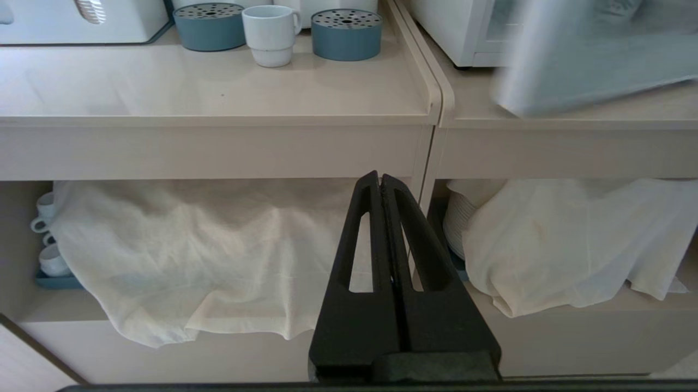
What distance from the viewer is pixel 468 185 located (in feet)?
2.404

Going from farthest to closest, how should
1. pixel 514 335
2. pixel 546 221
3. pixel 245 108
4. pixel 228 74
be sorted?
pixel 514 335, pixel 546 221, pixel 228 74, pixel 245 108

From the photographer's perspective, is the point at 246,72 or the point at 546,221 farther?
the point at 546,221

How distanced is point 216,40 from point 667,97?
2.244ft

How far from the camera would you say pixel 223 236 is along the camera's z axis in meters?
0.714

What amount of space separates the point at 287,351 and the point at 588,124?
76.8 centimetres

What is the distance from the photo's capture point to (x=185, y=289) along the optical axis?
30.52 inches

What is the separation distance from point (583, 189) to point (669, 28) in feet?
0.918

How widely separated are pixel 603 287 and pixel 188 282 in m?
0.924

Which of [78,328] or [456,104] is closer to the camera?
[456,104]

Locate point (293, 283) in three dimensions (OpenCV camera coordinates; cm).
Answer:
(-11.7, 17.5, 74.1)

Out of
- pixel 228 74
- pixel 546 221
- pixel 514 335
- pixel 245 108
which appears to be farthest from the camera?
pixel 514 335

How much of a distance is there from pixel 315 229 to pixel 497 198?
0.362 metres

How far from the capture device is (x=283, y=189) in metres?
0.729

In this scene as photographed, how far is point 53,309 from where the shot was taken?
0.768m

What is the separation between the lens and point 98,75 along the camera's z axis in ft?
1.687

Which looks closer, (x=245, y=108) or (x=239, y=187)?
(x=245, y=108)

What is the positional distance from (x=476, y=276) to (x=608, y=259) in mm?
279

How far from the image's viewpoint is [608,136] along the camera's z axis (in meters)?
0.469

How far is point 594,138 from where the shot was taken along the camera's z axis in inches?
18.54

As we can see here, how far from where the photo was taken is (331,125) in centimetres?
44.6

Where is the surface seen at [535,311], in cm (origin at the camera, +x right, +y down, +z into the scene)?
(41.3, 25.0, 78.8)

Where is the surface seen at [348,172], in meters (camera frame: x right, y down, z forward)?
(-0.002, -0.037, 0.502)
